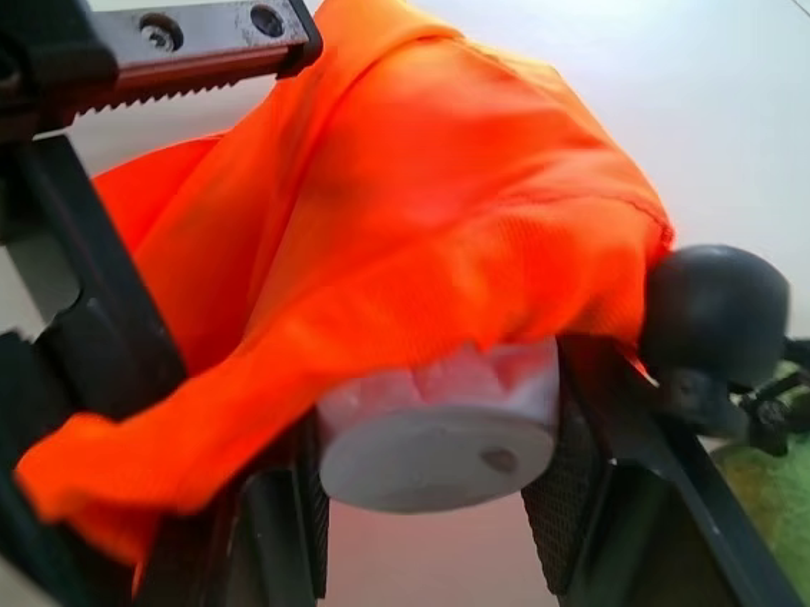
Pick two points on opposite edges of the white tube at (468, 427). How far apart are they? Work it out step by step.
Physical size ~ 2.8 cm
Endpoints: (322, 443), (556, 419)
Apparent size = sqrt((556 - 322)**2 + (443 - 419)**2) = 235 px
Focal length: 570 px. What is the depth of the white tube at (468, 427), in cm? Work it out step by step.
Depth = focal length * physical size / apparent size = 570 * 2.8 / 235 = 6.8 cm
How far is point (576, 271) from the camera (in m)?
0.061
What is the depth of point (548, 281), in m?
0.061
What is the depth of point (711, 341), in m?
0.063
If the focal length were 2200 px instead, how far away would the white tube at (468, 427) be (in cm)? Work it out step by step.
Depth = focal length * physical size / apparent size = 2200 * 2.8 / 235 = 26.2 cm
